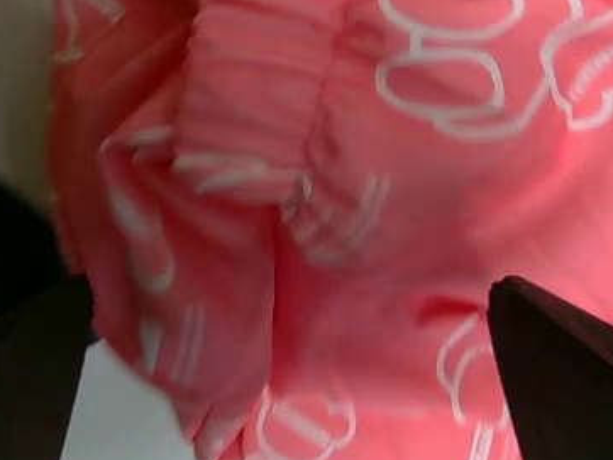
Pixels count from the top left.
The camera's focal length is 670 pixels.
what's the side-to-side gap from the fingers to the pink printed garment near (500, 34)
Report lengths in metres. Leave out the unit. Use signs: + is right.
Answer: 0.044
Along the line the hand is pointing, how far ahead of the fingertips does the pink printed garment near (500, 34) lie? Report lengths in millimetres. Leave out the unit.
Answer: 31
